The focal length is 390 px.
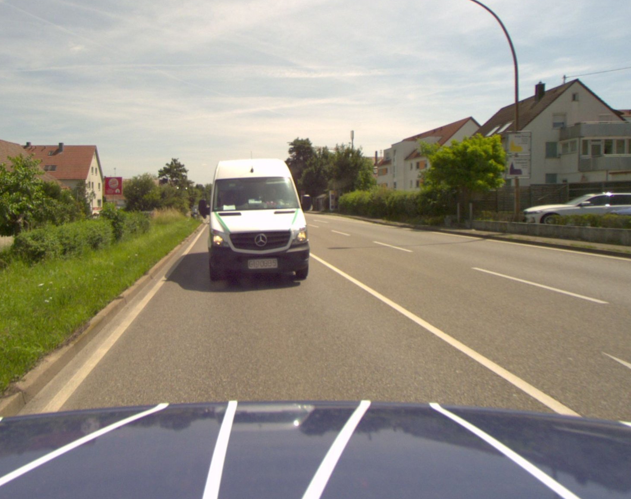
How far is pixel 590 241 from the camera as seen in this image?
1384cm

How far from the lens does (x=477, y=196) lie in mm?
22064

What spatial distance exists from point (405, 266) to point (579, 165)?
34276 millimetres

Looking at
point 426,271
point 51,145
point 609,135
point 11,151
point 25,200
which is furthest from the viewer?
point 51,145

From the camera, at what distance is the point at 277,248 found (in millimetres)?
7462

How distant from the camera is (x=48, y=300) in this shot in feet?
17.2

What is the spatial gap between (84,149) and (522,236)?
211ft

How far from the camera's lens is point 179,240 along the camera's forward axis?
14687 millimetres

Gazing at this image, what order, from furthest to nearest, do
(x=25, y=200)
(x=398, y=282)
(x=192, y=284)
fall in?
(x=25, y=200) > (x=398, y=282) > (x=192, y=284)

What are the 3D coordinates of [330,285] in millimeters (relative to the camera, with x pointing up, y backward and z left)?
(-682, -8098, -183)

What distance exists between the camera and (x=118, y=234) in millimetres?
16153

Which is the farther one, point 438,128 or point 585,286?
point 438,128

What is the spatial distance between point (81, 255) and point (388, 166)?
225ft

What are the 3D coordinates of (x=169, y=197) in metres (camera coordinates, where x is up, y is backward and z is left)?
(5.23, -38.07, 15.27)

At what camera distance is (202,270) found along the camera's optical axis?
9.49 m

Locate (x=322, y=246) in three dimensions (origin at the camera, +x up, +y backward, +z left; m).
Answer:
(0.16, -14.87, -0.07)

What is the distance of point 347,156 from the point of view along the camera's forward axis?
55520mm

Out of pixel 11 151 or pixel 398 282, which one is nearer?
pixel 398 282

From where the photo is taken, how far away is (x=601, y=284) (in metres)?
8.62

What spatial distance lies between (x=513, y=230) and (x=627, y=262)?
594cm

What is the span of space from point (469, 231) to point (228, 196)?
546 inches

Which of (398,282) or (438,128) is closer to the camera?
(398,282)

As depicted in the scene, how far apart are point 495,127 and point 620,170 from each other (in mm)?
12992
